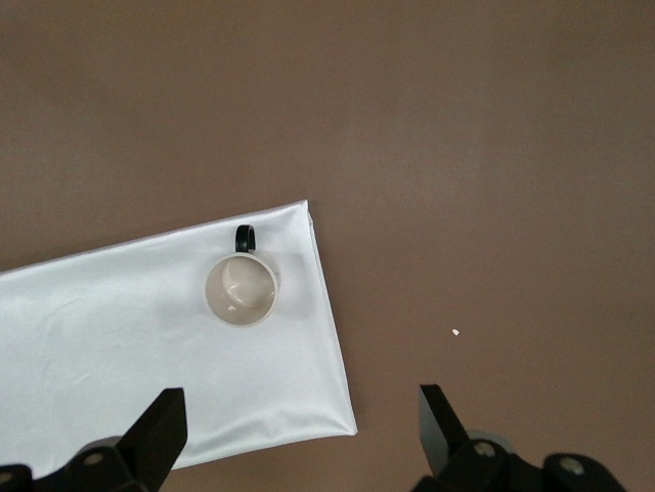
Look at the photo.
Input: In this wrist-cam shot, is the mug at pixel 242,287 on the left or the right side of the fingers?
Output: left
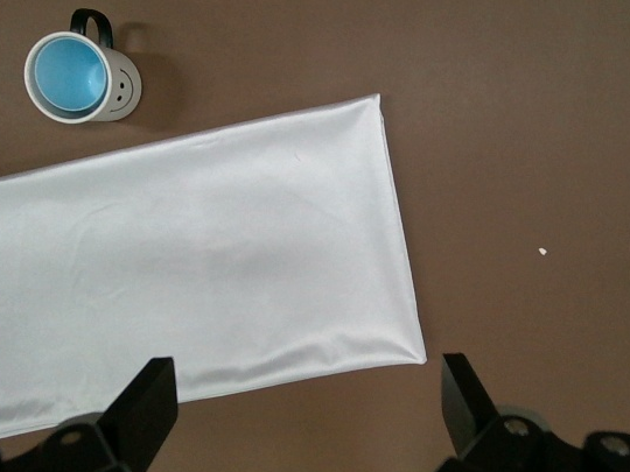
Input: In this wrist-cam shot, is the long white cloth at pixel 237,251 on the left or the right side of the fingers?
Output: left
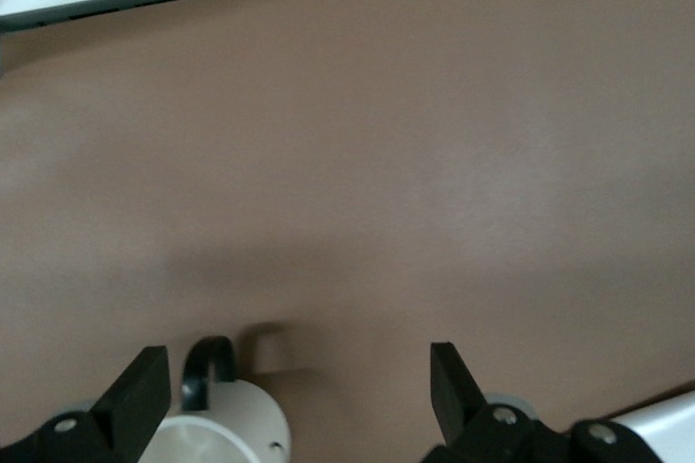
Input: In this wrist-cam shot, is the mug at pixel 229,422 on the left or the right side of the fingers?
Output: left
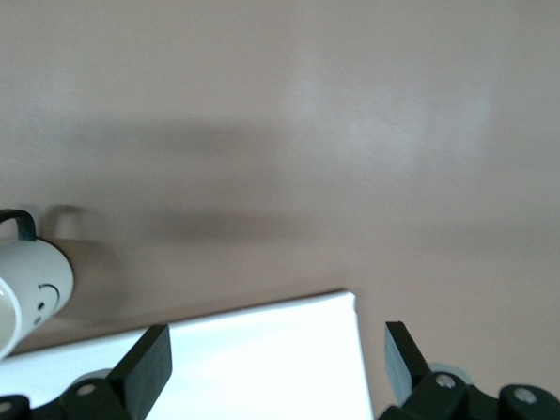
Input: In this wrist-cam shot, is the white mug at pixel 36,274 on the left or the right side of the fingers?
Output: left
